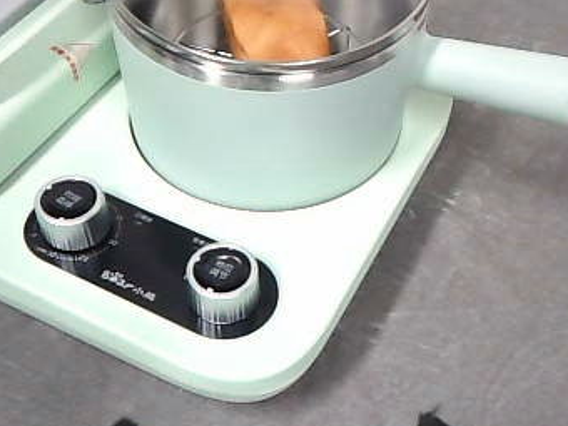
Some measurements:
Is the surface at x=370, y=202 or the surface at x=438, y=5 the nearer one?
The surface at x=370, y=202.
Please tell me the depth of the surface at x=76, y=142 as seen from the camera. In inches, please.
16.3 inches.
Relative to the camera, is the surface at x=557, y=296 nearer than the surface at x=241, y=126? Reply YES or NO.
NO.
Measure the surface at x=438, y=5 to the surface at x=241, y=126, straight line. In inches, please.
12.8 inches.
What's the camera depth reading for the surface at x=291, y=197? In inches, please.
15.1 inches.
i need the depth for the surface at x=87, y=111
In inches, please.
17.0 inches.
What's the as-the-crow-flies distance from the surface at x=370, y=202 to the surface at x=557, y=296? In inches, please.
5.0 inches.
